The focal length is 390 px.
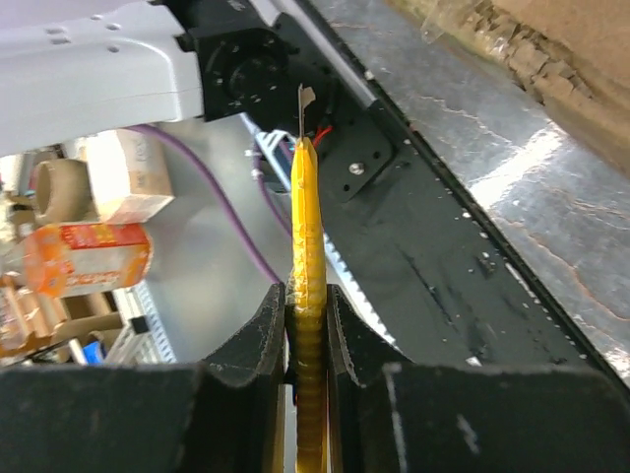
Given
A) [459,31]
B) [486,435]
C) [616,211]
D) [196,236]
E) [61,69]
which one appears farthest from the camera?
[196,236]

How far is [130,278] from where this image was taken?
0.588 metres

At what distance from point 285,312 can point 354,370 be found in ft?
0.146

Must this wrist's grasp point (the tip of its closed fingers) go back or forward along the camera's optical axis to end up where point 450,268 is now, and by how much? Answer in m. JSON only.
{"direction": "forward", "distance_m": 0.141}

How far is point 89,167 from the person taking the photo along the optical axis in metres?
0.528

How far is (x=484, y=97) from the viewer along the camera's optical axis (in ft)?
0.881

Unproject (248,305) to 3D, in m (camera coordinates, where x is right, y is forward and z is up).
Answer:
(-0.076, 0.456, -0.081)

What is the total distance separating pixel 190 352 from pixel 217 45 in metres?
0.441

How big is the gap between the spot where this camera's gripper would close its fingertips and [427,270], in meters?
0.178

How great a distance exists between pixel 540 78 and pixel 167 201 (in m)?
0.473

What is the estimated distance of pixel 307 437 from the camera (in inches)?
4.15

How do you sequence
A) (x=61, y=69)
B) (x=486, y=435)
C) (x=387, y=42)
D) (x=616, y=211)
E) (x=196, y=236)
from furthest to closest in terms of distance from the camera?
1. (x=196, y=236)
2. (x=387, y=42)
3. (x=616, y=211)
4. (x=61, y=69)
5. (x=486, y=435)

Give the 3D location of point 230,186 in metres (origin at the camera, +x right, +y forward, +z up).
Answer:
(-0.099, 0.465, 0.061)

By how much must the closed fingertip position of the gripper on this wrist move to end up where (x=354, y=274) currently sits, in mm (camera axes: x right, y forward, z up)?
(39, 198, -12)

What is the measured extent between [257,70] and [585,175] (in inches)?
8.52

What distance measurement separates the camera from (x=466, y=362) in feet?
0.932

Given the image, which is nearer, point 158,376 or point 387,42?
point 158,376

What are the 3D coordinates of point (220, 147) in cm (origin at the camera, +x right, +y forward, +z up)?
(-11.5, 47.6, 11.1)

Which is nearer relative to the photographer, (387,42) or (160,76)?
(160,76)

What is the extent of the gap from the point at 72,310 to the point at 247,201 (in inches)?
85.79

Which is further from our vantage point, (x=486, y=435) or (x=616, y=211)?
(x=616, y=211)

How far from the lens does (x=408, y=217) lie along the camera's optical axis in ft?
1.020

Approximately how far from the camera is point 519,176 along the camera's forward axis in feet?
0.844

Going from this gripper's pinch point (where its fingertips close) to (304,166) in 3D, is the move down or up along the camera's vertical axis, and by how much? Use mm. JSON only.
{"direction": "up", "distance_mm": 42}

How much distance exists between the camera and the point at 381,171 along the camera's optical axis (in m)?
0.322

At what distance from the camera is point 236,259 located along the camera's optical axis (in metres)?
0.464

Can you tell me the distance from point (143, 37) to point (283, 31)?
19.4 centimetres
